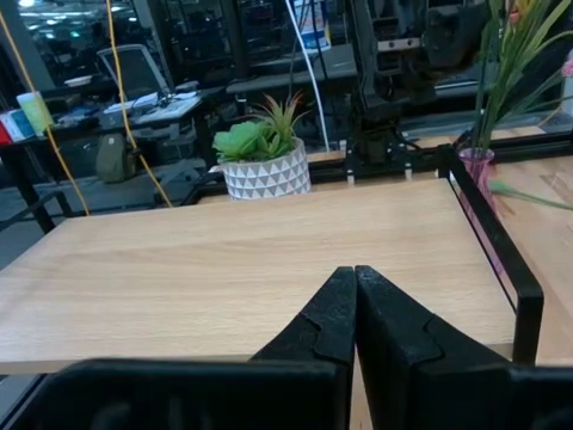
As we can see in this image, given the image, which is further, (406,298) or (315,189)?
(315,189)

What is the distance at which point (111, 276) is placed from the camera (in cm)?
31.5

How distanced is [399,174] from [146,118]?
5.109ft

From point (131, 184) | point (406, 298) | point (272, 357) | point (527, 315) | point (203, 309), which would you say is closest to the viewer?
point (272, 357)

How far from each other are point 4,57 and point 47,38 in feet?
1.229

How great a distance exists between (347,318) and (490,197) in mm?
610

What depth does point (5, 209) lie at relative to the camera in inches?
129.80

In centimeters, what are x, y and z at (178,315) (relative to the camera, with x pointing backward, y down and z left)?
(-25.5, 6.6, 7.0)

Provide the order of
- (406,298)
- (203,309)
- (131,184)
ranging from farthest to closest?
(131,184) > (203,309) > (406,298)

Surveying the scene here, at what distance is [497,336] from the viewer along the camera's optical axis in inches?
7.44

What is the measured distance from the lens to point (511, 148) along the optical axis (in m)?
0.713

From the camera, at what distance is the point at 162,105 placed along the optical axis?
2146mm

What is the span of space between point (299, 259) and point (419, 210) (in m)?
0.109

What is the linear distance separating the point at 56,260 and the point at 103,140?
3174 millimetres

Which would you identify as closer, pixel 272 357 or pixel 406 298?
pixel 272 357

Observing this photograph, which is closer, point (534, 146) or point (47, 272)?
point (47, 272)

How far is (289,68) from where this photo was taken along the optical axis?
111.0 cm

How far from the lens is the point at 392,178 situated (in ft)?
2.367

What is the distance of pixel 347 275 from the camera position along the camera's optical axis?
99 mm

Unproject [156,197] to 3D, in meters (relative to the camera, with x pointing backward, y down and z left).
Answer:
(-2.859, -0.125, 0.937)

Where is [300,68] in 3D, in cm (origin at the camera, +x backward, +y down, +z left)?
(-109.5, -41.4, -4.0)

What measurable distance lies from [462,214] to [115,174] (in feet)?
10.999

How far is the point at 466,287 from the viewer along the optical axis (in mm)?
225
